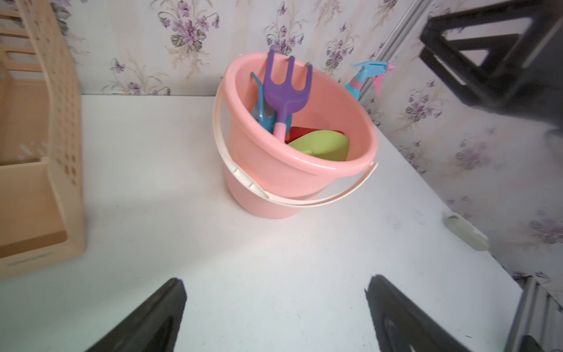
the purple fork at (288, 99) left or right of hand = Right
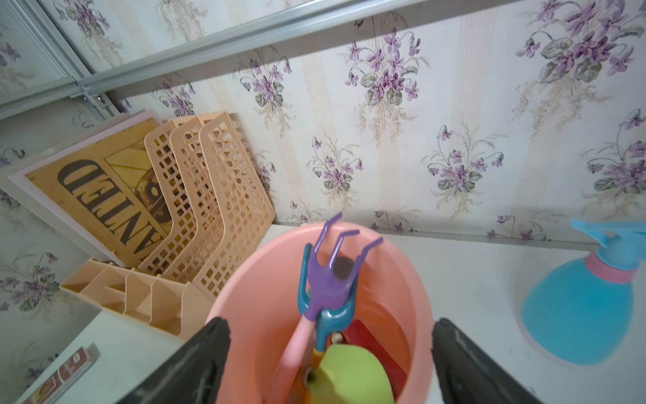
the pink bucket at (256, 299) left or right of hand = Left
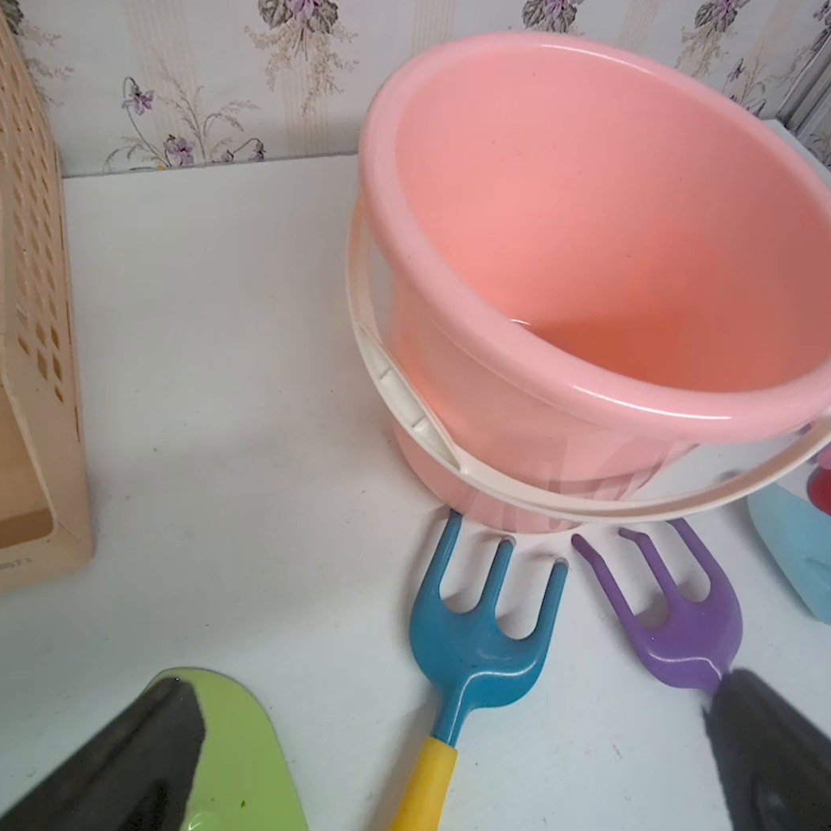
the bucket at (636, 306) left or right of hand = Right
